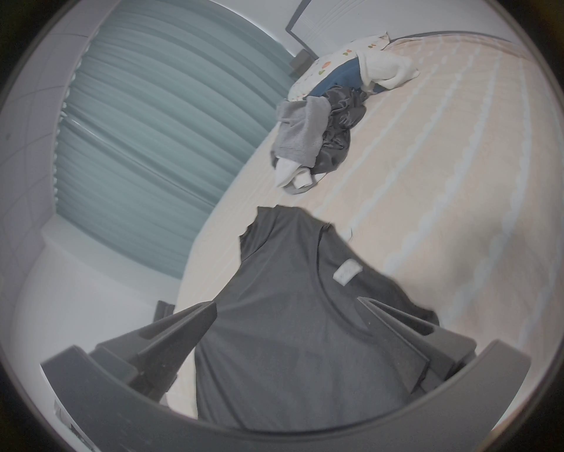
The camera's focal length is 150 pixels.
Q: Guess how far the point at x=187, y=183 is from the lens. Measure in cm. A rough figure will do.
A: 142 centimeters
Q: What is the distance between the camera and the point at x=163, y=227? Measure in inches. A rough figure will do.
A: 64 inches
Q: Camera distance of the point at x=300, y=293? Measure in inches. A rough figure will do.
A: 8 inches
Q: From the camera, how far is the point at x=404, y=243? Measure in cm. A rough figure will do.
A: 14 centimeters
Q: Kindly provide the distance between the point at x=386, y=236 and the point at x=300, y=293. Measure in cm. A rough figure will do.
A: 14 centimeters
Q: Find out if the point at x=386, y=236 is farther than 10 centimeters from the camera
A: Yep
